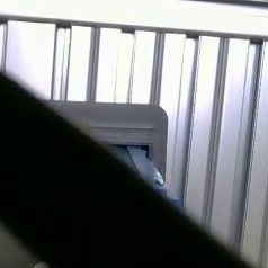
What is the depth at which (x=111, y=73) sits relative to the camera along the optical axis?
0.28 meters

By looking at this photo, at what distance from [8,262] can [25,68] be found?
0.12 metres

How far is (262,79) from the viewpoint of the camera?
0.935 feet

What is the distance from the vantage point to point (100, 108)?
0.27 meters

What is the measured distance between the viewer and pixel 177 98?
0.28m

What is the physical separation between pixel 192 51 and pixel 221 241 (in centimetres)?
12.4

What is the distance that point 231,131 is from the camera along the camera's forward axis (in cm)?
28.7

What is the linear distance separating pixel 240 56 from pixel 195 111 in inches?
1.74

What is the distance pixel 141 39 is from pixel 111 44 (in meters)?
0.02

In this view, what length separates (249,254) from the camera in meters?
0.29

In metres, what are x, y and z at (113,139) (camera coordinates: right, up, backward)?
(-0.012, -0.003, -0.255)

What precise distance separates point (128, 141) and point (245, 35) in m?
0.10

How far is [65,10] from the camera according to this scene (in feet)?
0.89

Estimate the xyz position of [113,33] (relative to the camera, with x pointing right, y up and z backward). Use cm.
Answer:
(-1.3, 6.3, -27.6)

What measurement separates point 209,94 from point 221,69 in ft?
0.06

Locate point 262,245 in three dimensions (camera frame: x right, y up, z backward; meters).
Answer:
(0.084, -0.072, -0.297)

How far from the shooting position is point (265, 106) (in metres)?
0.29

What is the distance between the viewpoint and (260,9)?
0.923ft
